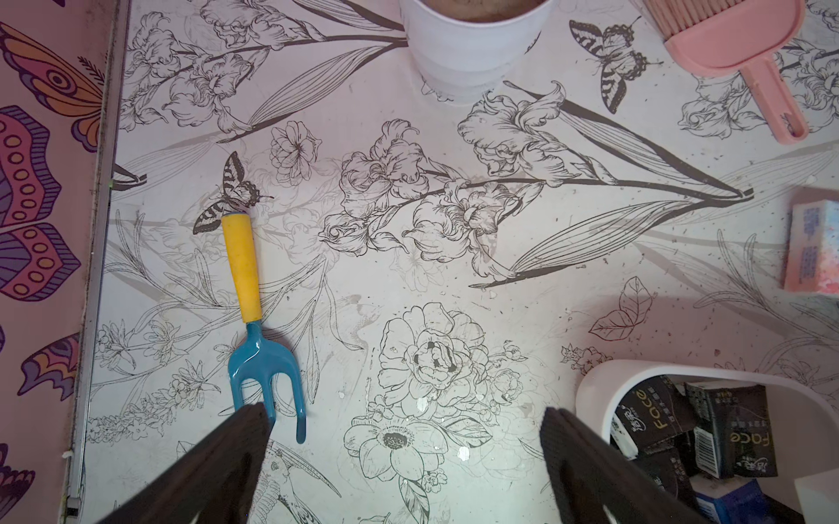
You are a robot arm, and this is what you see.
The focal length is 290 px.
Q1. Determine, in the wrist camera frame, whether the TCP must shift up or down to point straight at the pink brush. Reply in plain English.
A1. Head up to aim at the pink brush.

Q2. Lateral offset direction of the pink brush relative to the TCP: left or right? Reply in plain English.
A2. My answer: right.

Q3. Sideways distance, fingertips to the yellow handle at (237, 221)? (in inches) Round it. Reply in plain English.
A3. 7 in left, roughly.

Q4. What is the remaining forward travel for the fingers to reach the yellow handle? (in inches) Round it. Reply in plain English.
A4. Roughly 8 in.

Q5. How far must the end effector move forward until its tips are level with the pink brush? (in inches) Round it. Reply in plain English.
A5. 11 in forward.

